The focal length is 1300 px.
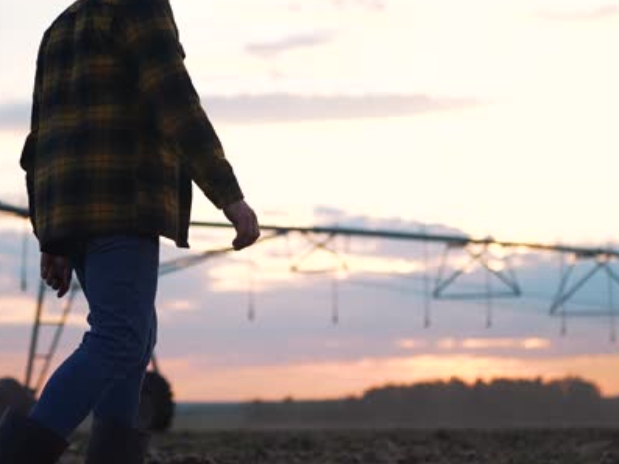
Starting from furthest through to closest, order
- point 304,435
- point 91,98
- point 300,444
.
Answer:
point 304,435 → point 300,444 → point 91,98

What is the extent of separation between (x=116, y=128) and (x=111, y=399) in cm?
108

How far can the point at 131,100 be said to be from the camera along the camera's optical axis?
5.01 meters

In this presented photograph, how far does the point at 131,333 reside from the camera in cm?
492

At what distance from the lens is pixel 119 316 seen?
4.88 meters

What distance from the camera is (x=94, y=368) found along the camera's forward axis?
488cm

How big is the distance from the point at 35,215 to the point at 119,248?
52cm

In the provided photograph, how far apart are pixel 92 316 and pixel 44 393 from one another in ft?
1.11

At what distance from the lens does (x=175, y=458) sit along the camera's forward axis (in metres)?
9.75

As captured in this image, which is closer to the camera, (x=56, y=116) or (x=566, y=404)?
(x=56, y=116)

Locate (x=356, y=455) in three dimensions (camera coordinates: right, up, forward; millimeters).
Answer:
(370, -1786, 10474)

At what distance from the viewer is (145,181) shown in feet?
16.1

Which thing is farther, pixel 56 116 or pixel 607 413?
pixel 607 413

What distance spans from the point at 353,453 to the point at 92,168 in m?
6.39

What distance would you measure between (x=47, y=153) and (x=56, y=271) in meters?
0.56

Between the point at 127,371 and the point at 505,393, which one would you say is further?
the point at 505,393

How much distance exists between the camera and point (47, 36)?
17.6 ft

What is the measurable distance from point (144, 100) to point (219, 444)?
8.99 m

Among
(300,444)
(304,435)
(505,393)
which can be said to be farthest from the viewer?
(505,393)

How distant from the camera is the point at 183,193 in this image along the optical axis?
16.9ft

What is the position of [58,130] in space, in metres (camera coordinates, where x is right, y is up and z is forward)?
(-0.99, 0.40, 5.04)

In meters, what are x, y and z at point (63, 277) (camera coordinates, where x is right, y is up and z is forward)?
(-1.03, -0.19, 5.39)

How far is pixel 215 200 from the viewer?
189 inches
